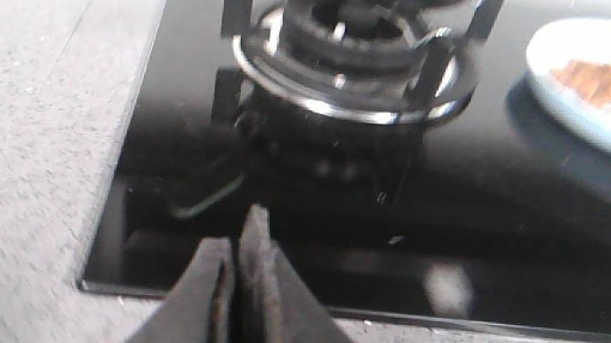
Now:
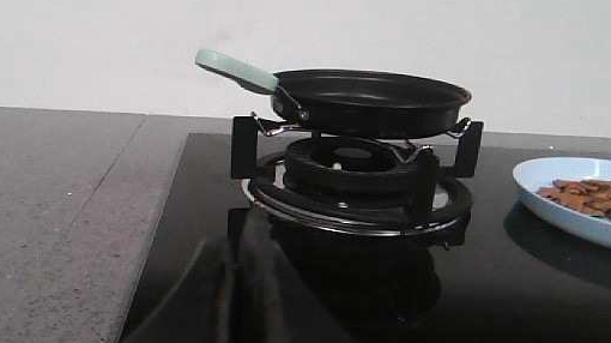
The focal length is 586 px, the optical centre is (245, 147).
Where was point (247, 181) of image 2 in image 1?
[238, 38]
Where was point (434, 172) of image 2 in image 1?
[444, 61]
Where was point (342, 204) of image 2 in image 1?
[339, 77]
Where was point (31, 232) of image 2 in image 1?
[1, 89]
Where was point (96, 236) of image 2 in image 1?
[71, 100]
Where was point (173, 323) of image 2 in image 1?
on the gripper
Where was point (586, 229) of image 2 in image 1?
[591, 124]
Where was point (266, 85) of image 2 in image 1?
out of view
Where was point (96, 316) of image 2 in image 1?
[68, 206]
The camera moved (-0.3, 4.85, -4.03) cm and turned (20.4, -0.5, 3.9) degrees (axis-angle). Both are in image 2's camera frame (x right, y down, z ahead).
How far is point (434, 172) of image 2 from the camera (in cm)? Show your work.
Same point in image 1: (444, 61)
Lens distortion: small
With the camera's turn undone = (444, 61) rotated by (-20.4, 0.5, -3.9) degrees = (452, 258)
Parallax in y = 258 - 172 = 86 px
Pixels from centre = 258 - 147 = 111 px
Depth = (focal length * move down - pixels from centre * move ahead) / parallax = (586 * 4.85 - 111 * (-4.03)) / 86 = (2842.1 - (-447.33)) / 86 = 3289.43 / 86 = 38.2 cm
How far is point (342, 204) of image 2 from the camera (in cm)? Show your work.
Same point in image 1: (339, 77)
Lens distortion: small
With the camera's turn undone = (339, 77) rotated by (-20.4, 0.5, -3.9) degrees = (348, 282)
Parallax in y = 282 - 204 = 78 px
Pixels from centre = 282 - 147 = 135 px
Depth = (focal length * move down - pixels from centre * move ahead) / parallax = (586 * 4.85 - 135 * (-4.03)) / 78 = (2842.1 - (-544.05)) / 78 = 3386.15 / 78 = 43.4 cm
